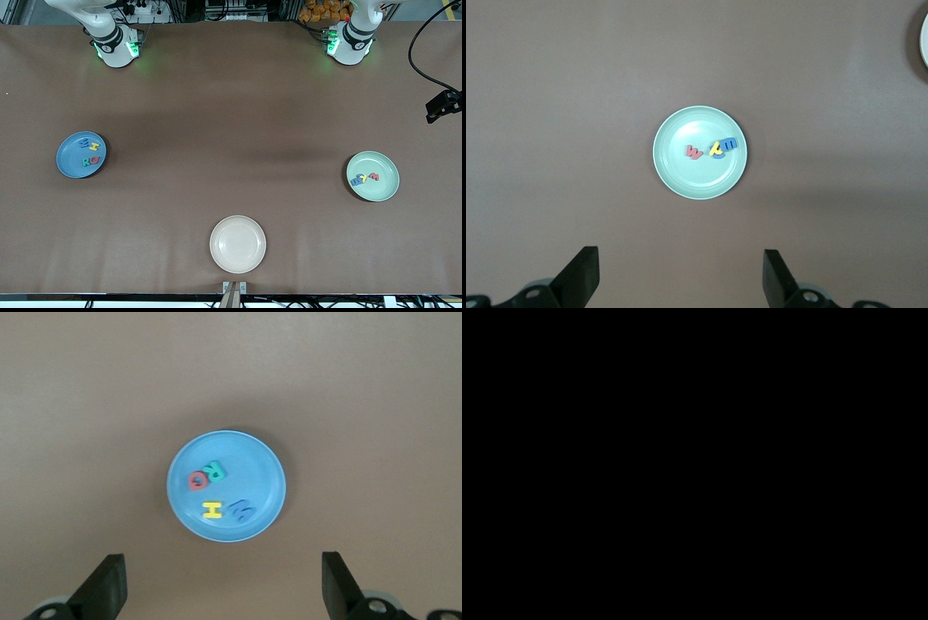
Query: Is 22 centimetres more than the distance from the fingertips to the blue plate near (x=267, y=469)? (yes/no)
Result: No.
